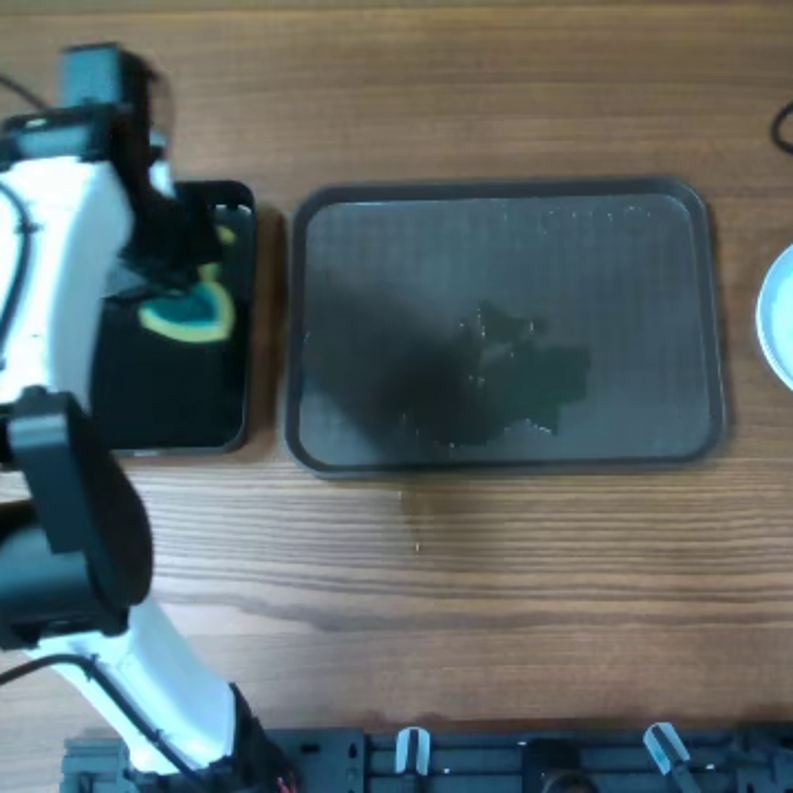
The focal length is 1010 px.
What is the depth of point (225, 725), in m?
0.67
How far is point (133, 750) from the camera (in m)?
0.64
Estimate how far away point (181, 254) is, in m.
0.76
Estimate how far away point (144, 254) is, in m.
0.72
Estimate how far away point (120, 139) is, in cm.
60.1
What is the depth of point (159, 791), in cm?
68.3
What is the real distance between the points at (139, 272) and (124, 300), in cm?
3.7
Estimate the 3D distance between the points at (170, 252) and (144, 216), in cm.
7.3
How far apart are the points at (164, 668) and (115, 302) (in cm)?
30.9
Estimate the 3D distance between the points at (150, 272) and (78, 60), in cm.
15.8
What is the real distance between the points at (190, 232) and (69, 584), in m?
0.36
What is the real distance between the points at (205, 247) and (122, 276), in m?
0.07
